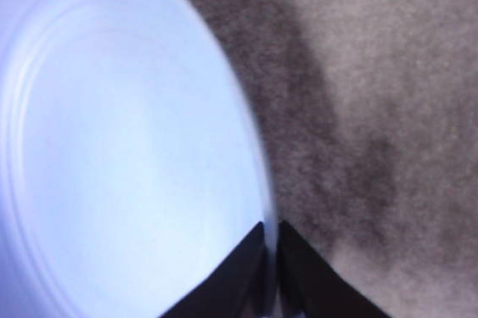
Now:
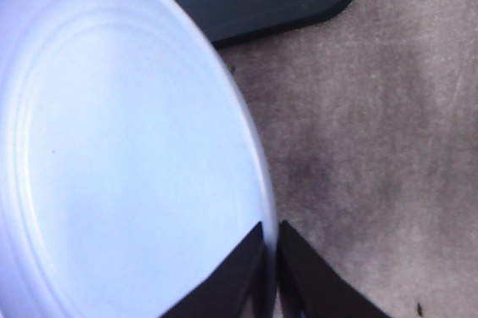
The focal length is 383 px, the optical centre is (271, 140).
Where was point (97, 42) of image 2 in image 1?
out of view
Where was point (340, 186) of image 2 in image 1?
[375, 102]
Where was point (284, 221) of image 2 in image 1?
on the gripper
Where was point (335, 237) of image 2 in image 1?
[365, 184]
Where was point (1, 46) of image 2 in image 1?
out of view
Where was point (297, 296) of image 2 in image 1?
on the gripper
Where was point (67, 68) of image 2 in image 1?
out of view
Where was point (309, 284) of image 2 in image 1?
on the gripper
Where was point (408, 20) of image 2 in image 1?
out of view
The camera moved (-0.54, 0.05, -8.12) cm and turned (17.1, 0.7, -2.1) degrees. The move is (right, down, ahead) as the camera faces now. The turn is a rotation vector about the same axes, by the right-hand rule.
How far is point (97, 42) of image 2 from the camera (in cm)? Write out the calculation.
Same point in image 1: out of view, so can't triangulate
Depth ≈ 16.5 cm
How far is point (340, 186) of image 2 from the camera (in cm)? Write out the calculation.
Same point in image 1: (375, 102)
Lens distortion: small
With the camera's turn undone = (375, 102) rotated by (-17.1, -0.7, 2.1) degrees = (371, 221)
Shift in y = 221 − 186 = 35 px
Pixels from centre = 221 − 140 = 81 px
Depth = (focal length × move down − pixels from centre × move ahead) / shift = (383 × 0.05 − 81 × (-8.12)) / 35 = (19.15 − (-657.72)) / 35 = 676.87 / 35 = 19.3 cm
